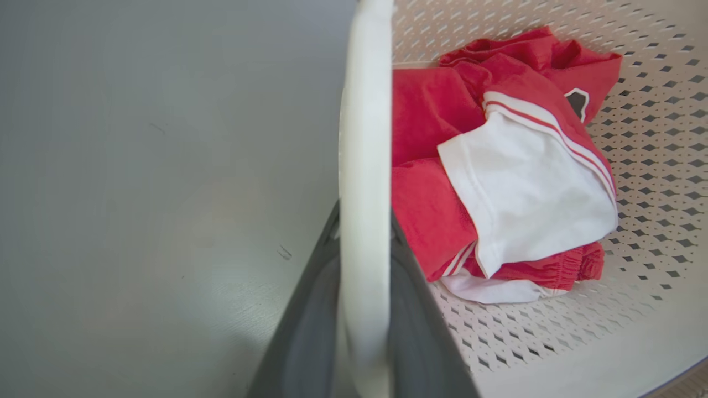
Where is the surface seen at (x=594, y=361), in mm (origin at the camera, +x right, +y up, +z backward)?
(131, -93, -136)

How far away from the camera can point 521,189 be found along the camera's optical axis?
0.531 feet

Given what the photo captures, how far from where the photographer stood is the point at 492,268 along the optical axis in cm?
17.9

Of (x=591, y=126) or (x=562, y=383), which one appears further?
(x=591, y=126)

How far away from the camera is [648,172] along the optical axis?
0.197 m

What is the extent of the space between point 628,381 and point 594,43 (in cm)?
20.6

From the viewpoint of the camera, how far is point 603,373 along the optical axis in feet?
0.421

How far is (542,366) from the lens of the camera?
138 millimetres

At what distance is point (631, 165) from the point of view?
0.207 m

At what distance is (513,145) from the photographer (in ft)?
0.506

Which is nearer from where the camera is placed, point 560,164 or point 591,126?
point 560,164

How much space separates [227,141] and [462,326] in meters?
0.216

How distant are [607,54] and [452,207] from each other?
160 mm

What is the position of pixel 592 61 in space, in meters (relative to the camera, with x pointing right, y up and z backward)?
(0.161, 0.085, -0.173)

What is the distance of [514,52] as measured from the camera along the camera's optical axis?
0.166 metres

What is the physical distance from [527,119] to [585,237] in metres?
0.095

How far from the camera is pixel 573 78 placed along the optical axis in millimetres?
174

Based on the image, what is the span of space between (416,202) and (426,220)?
12 mm

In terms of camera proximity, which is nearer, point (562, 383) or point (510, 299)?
point (562, 383)

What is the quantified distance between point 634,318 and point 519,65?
177 mm

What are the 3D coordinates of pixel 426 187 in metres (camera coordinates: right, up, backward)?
(0.042, 0.001, -0.152)
